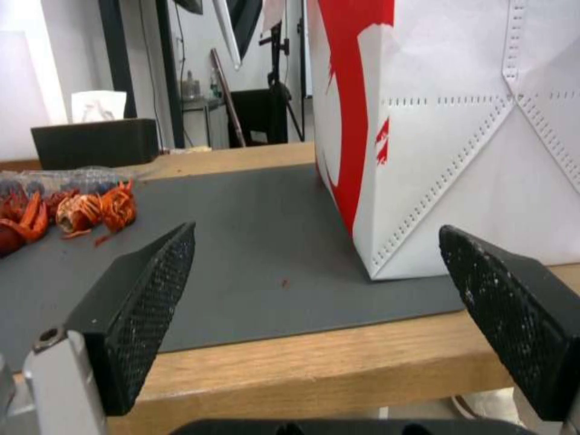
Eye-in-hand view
<question>Estimate the true distance between the spot at pixel [330, 387] and the spot at pixel [17, 89].</question>
<answer>About 88.2 cm apart.</answer>
<question>For this photo, is the bag at [459, 120] or the spot at pixel [241, 115] closer to the camera?</question>
<answer>It looks like the bag at [459, 120] is nearer.</answer>
<question>Judging from the image, how far is the bag at [459, 120] from the spot at pixel [241, 115]?</question>
<answer>About 259.6 cm apart.</answer>
<question>What distance is the spot at pixel [17, 89] from the camera at?</question>
<answer>66.5 cm.</answer>
<question>what depth is the spot at pixel [222, 185] at</question>
<answer>Around 47.7 cm.</answer>
<question>Report the depth value at the spot at pixel [526, 32].</question>
<answer>About 16.9 cm.</answer>
<question>What distance is there between the spot at pixel [222, 185] and the spot at pixel [321, 248]?</question>
<answer>Straight line: 26.0 cm.</answer>
